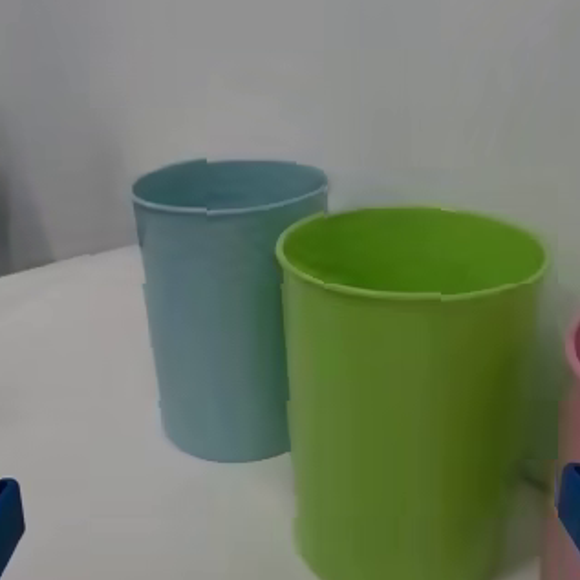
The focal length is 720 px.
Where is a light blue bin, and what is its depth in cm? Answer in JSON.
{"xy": [213, 302], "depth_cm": 54.8}
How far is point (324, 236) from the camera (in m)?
0.49
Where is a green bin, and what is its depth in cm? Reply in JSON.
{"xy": [408, 363], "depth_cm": 38.4}
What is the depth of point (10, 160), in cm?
160.4
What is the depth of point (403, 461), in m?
0.41
